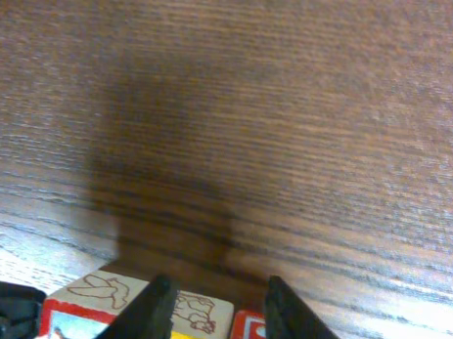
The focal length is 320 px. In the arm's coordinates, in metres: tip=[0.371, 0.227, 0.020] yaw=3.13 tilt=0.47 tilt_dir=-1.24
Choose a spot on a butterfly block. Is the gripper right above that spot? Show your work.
Butterfly block: pixel (83, 307)
Where the gripper would land: (228, 265)
Offset right in the picture ~ -0.043 m
Offset up in the picture ~ -0.007 m
Picture right, in the arm's axes = (cos(yaw), sin(yaw)) = (cos(3.13), sin(3.13)) = (-1.000, 0.012)
Picture up, in the arm's axes = (-sin(yaw), cos(yaw)) = (-0.012, -1.000)
Move = offset right * picture right + offset up * picture up = -0.043 * (-1.000, 0.012) + (-0.007) * (-0.012, -1.000) = (0.043, 0.006) m
Goal = tip + move = (0.371, 0.227) + (0.043, 0.006) = (0.414, 0.233) m
Length of the move = sqrt(0.043**2 + 0.006**2) = 0.043 m
Lined up (within 0.02 m)? 0.043 >= 0.02, so no
